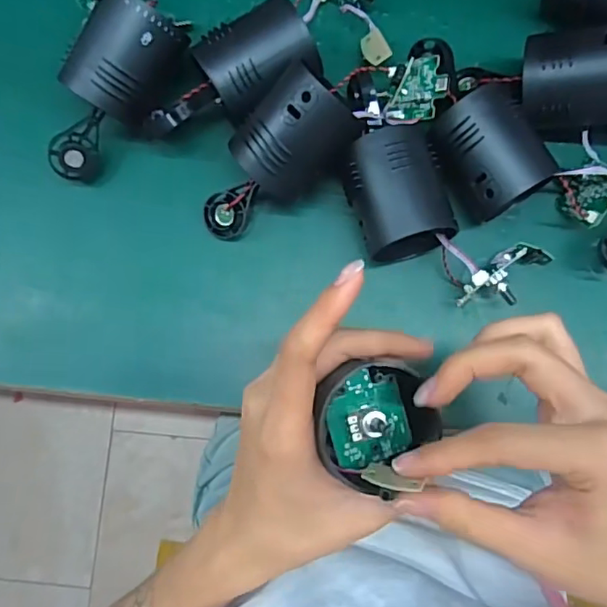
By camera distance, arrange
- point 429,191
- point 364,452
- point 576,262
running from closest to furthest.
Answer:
1. point 364,452
2. point 429,191
3. point 576,262

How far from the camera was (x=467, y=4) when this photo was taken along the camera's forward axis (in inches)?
15.34

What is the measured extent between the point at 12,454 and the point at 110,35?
3.425ft

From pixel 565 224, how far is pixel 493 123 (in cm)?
9.3

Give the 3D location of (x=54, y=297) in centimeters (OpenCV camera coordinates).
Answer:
(-16.1, -0.4, 37.0)

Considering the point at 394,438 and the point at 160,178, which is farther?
the point at 160,178

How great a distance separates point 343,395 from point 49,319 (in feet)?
0.727

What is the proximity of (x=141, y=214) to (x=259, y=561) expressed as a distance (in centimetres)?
23.4

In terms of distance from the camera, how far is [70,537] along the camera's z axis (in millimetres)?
1126

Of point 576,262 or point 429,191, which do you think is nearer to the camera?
point 429,191

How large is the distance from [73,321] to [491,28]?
348mm

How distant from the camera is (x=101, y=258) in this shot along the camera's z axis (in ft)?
1.228

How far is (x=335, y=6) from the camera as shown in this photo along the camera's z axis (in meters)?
0.382

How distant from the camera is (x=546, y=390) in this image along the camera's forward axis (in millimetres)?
214

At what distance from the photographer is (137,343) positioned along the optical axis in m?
0.378

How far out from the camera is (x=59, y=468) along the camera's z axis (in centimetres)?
114.2

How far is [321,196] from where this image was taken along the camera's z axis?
36.6cm

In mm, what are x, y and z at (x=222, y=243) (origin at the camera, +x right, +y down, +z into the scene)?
(-54, -41, 379)

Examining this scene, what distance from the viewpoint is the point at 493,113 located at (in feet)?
1.021

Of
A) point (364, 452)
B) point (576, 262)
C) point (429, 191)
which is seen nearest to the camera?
point (364, 452)

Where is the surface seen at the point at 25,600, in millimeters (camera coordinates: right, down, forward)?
(-544, 586, 1119)

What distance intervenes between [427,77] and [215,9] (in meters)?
0.178
